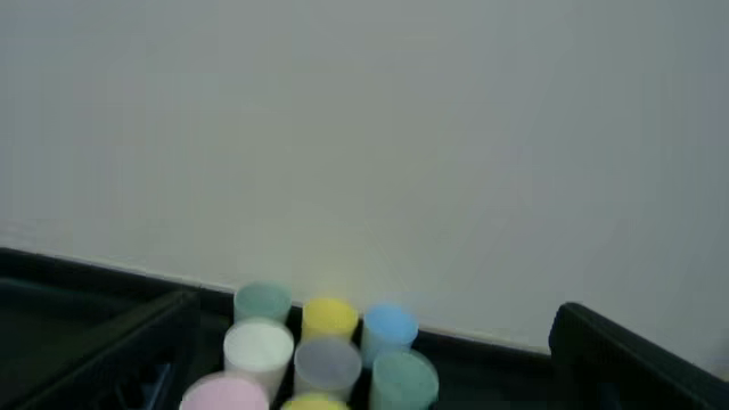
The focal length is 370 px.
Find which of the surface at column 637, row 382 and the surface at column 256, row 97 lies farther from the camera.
the surface at column 256, row 97

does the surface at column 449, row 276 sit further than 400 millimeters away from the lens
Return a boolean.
true

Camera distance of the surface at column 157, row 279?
approx. 533 millimeters

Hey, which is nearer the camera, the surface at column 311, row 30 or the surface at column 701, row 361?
the surface at column 311, row 30

